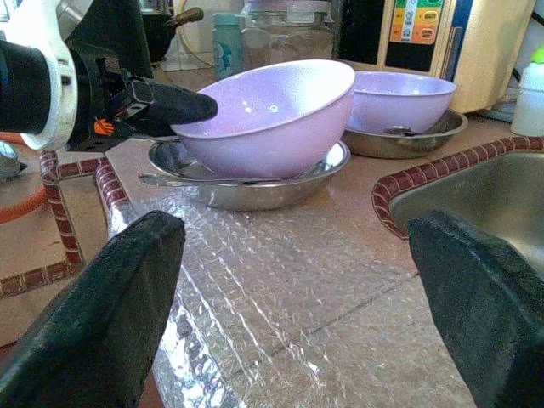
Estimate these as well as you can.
Which one is closer up, the point at column 457, row 166 or the point at column 144, row 376?
The point at column 144, row 376 is closer to the camera.
How far is the point at column 448, row 31 from where the picture was taken?
It's roughly 39.0 centimeters from the lens.
What distance is the point at column 433, row 368 from the camera at?
Its depth is about 13.8 centimeters.
Depth of the point at column 102, row 282 from the viewer?
Looks like 6.2 centimeters.
